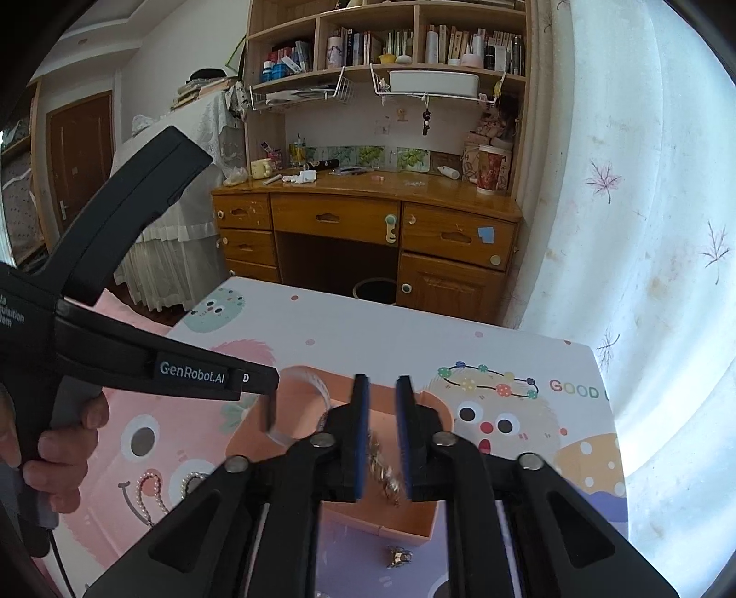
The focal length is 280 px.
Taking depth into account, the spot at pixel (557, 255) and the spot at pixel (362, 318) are thirteen inches apart.
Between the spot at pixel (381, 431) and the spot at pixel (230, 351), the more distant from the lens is the spot at pixel (230, 351).
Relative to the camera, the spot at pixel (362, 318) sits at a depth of sixteen inches.
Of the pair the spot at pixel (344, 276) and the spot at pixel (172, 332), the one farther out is the spot at pixel (344, 276).
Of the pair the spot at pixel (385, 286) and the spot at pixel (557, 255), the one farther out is the spot at pixel (385, 286).
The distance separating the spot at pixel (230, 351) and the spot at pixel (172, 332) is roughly five inches.
